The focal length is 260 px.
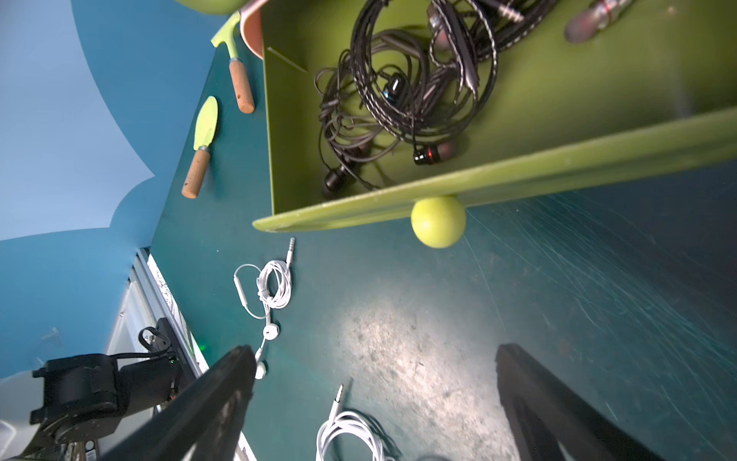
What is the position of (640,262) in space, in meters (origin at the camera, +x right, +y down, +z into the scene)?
(0.161, 0.024, 0.152)

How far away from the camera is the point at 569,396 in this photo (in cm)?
6.9

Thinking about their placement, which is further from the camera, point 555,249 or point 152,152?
point 152,152

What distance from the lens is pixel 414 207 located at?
117 mm

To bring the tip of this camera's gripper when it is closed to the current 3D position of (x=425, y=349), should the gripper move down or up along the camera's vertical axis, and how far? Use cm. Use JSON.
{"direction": "down", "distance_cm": 4.8}

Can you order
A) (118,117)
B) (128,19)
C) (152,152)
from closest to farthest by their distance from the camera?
1. (128,19)
2. (118,117)
3. (152,152)

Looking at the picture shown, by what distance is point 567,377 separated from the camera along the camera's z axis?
163 millimetres

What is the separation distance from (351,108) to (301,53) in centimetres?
5.2

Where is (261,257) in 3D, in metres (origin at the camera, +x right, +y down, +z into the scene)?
(-0.142, 0.048, 0.345)

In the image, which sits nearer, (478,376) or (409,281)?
(478,376)

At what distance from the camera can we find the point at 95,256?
540mm

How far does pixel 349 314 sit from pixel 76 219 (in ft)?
1.965

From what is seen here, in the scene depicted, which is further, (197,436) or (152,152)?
(152,152)

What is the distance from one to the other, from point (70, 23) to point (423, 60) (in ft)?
1.921

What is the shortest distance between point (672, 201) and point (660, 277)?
0.042m

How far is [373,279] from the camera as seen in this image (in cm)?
24.7

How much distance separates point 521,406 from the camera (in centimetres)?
8.5

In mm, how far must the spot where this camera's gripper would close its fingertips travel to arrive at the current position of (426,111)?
122

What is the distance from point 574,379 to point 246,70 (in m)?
0.537

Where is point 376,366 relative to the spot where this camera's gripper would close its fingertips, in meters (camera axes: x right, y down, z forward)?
(0.007, 0.073, 0.137)

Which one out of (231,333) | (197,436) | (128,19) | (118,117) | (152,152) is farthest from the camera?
(152,152)

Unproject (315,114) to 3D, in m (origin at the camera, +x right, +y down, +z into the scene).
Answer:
(-0.037, -0.070, 0.185)

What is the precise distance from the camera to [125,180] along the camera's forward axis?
1.721 ft

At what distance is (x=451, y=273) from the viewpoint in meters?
0.209

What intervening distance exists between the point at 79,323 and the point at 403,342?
2.495ft

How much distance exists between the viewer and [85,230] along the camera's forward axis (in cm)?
51.3

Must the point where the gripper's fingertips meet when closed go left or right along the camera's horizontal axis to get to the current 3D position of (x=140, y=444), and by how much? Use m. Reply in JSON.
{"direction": "left", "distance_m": 0.049}
